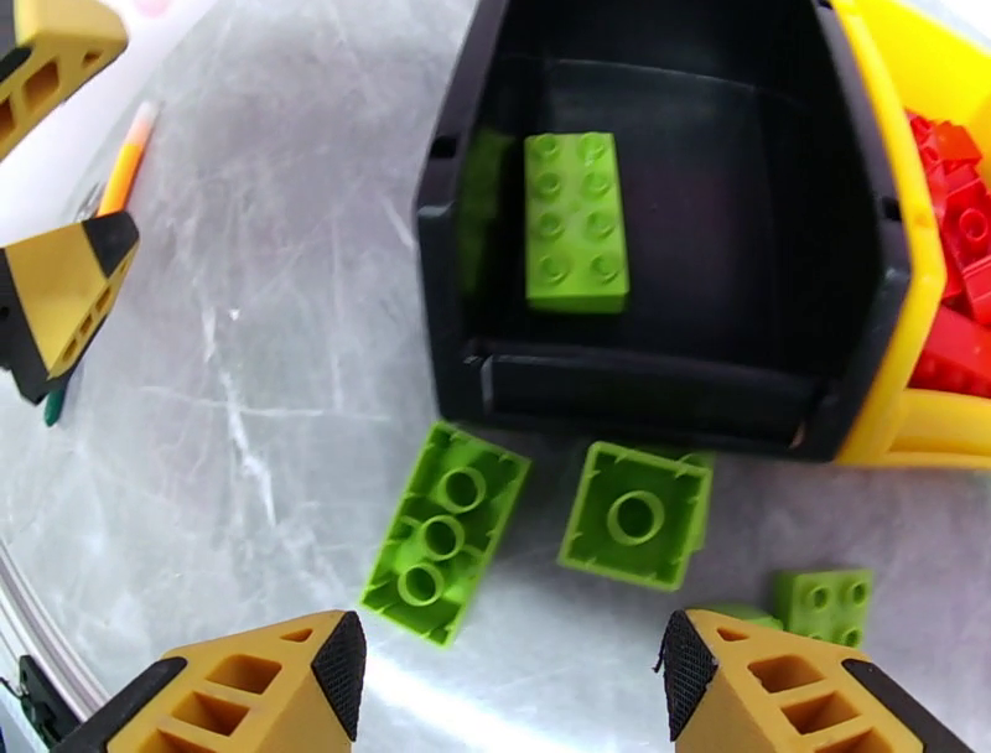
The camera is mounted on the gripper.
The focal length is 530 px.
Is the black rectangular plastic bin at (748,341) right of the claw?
yes

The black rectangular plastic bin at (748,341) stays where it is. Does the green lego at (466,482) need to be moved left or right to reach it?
right

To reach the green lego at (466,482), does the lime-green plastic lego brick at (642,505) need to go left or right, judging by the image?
left

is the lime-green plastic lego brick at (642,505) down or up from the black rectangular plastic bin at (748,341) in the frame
down

